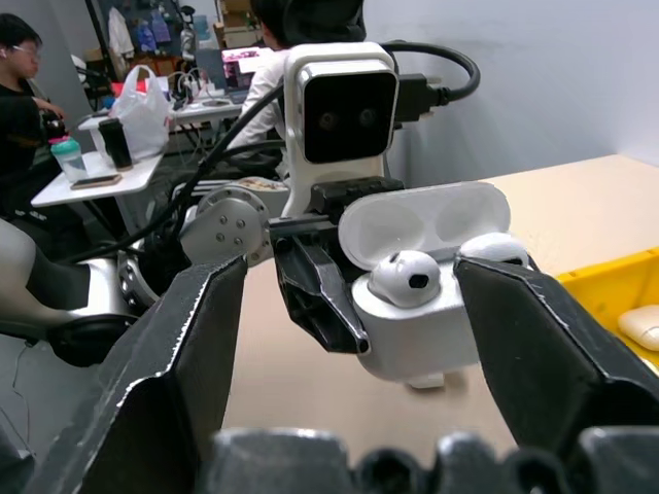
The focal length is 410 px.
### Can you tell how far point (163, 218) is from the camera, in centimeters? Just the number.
26.6

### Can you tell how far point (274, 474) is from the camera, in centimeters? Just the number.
4.7

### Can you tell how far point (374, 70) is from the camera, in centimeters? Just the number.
16.7

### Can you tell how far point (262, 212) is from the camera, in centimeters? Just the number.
26.1

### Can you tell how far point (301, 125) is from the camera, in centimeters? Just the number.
17.6

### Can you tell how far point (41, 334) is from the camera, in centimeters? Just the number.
27.6

